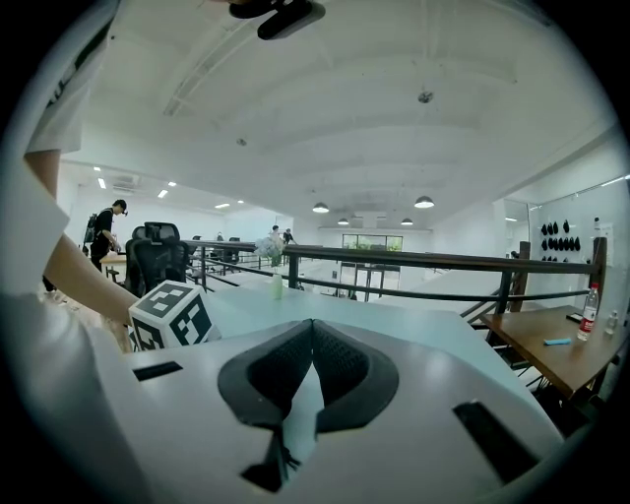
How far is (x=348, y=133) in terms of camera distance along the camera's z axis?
2724 millimetres

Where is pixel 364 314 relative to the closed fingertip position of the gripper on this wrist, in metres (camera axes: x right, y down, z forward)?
(0.234, 0.242, 0.516)

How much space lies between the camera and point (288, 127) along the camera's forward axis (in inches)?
104.86

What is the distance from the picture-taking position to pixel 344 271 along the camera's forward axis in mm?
8411

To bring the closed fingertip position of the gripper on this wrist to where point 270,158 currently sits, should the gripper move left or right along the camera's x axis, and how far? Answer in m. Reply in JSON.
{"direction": "left", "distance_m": 1.283}

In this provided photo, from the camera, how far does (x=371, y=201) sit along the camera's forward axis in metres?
6.016

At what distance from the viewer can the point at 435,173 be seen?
3.406 meters

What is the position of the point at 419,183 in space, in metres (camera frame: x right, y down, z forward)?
(3.499, -2.199, 4.098)

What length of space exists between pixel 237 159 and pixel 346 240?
569.8cm

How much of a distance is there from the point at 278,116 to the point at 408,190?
4.770m

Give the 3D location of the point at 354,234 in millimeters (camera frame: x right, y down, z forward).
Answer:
(1948, -718, 7031)

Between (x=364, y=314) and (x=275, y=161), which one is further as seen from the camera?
(x=275, y=161)

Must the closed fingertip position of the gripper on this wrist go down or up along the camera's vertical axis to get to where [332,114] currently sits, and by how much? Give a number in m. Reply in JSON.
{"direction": "up", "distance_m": 2.646}

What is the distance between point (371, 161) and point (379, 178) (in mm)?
896

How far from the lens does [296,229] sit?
22.665 feet

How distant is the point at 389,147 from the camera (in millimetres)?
2910

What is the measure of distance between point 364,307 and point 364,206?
6.514 m

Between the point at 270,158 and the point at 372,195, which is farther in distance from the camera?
the point at 372,195

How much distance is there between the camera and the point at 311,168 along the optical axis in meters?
4.312

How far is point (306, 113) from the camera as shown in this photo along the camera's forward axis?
2.276 metres

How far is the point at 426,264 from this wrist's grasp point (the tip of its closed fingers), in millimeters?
859

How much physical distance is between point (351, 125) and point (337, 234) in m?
5.234

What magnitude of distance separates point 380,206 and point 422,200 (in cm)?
312.8

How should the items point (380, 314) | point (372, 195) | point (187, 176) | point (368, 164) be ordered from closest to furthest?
point (380, 314) → point (187, 176) → point (368, 164) → point (372, 195)

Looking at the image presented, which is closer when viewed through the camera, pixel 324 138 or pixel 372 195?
pixel 324 138

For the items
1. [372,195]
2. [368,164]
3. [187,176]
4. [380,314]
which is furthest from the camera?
[372,195]

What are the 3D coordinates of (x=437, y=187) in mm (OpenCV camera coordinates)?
(4264, -2156, 4061)
